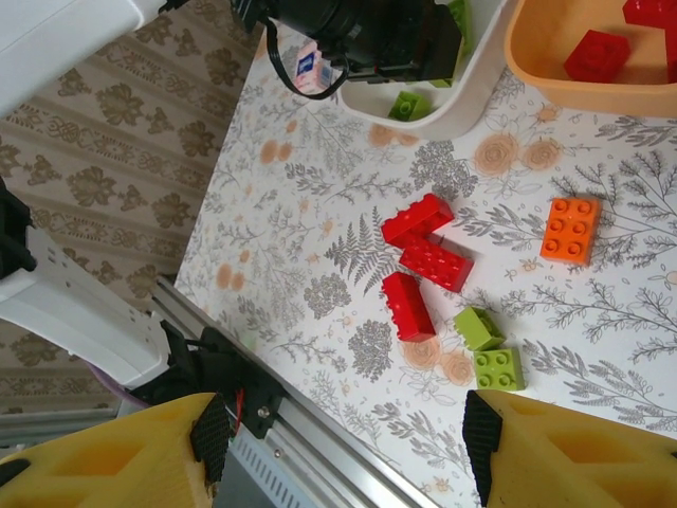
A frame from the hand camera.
up or down, gripper frame, gripper line to the red lego at 600,55, how far
Give it in centimetres. Answer: 8 centimetres up
What lateral offset do the fingertips have to make up to be aligned with the red lego at 600,55 in centimetres? Answer: 20 centimetres to the right
find the forward offset of the orange lego at 574,217 from the fingertips along the tool axis
Give it in centimetres. Answer: about 22 centimetres
If you want to line up with the orange lego at 574,217, is it a left or a right move? Answer: right
